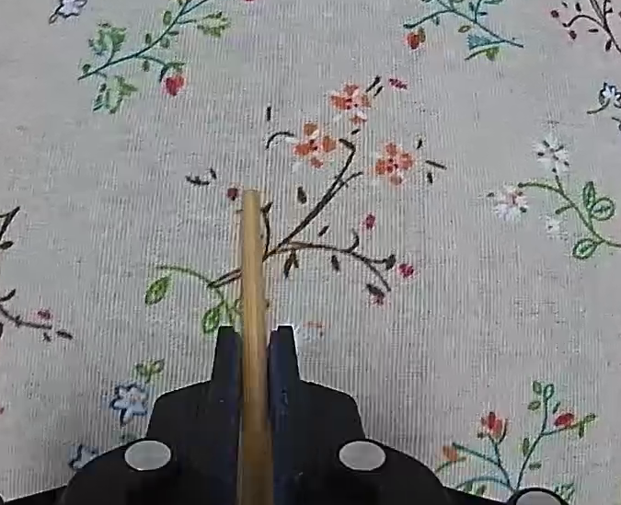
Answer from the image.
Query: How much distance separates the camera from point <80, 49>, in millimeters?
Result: Close to 137 mm.
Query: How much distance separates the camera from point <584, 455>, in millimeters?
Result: Close to 125 mm.
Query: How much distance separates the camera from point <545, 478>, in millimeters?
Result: Close to 124 mm.
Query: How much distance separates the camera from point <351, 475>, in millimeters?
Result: Close to 76 mm.
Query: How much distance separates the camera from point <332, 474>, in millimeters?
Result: Close to 77 mm.
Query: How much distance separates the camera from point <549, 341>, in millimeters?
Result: Close to 131 mm.
